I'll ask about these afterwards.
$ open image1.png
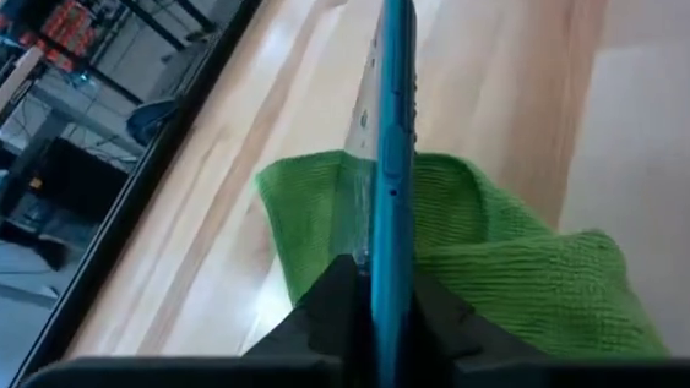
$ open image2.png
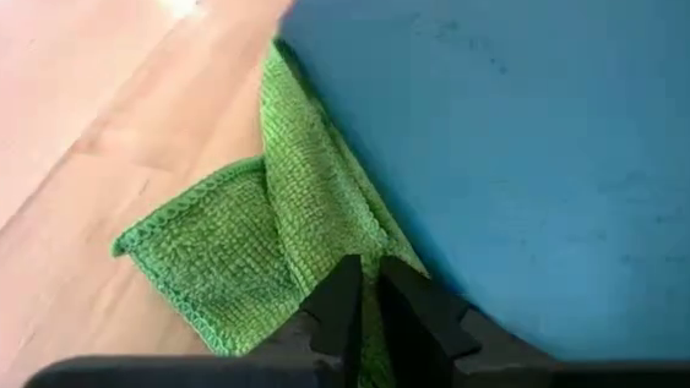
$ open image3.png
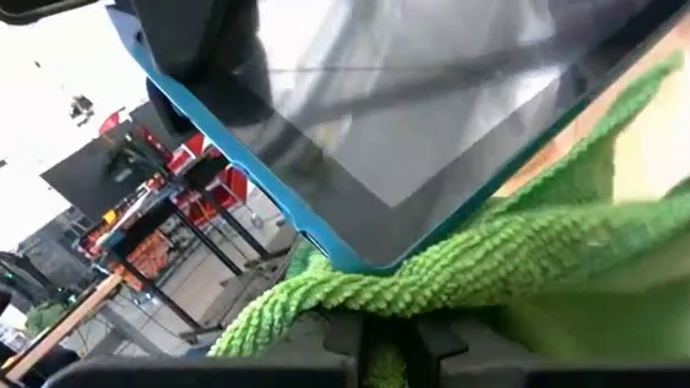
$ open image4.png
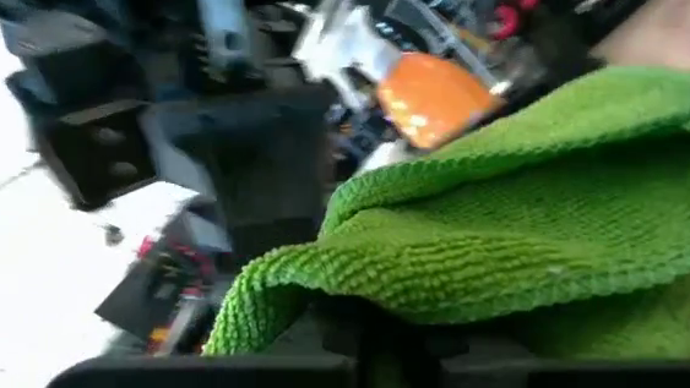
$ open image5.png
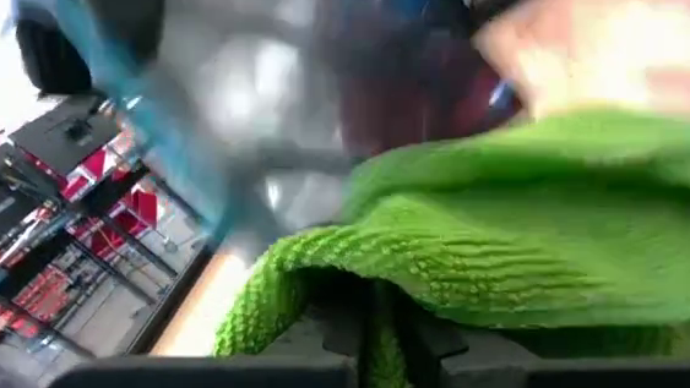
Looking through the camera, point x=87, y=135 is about 272.7 cm away.
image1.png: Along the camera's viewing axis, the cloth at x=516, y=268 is 12.6 cm out.
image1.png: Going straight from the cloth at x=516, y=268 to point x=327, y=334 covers 8.5 cm.
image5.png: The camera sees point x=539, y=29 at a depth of 40.2 cm.
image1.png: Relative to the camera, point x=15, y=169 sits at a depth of 211.5 cm.
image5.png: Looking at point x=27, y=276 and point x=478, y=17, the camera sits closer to point x=478, y=17.
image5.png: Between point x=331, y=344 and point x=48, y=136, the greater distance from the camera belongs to point x=48, y=136.
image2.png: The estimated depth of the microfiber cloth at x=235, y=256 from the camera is 10.2 cm.
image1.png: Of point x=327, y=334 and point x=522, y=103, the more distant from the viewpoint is point x=522, y=103.
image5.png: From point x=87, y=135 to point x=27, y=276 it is 100.1 cm.
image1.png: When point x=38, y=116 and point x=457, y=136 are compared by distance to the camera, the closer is point x=457, y=136.
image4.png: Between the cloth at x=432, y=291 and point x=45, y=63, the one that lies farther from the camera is point x=45, y=63.
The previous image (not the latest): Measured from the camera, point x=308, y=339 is 6.1 cm away.
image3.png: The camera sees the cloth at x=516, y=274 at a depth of 8.3 cm.
